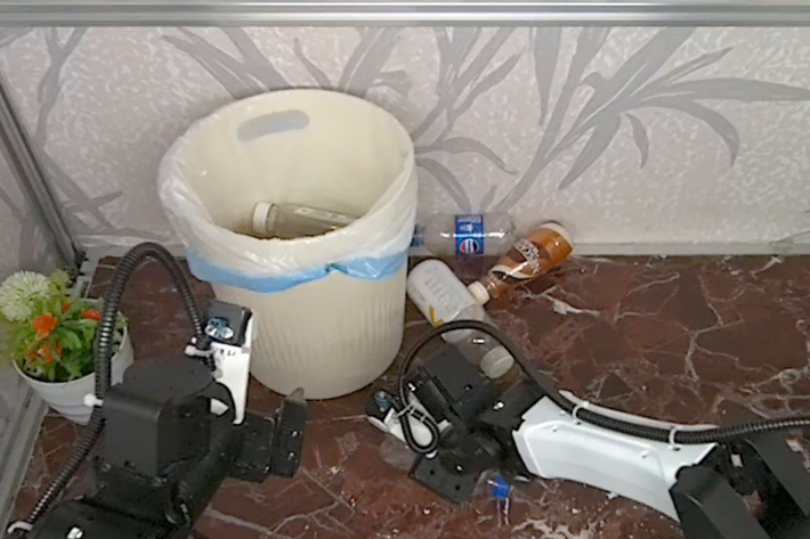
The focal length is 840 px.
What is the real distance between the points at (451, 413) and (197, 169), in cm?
42.3
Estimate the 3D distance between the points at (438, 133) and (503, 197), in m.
0.15
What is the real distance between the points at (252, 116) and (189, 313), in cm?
45.6
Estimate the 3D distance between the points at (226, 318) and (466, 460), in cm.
30.0
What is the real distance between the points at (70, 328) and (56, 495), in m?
0.42
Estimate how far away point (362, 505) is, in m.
0.98
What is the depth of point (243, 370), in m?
0.66
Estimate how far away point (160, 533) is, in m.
0.54
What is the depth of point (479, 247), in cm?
120.9
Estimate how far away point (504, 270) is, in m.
1.17
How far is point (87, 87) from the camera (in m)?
1.07
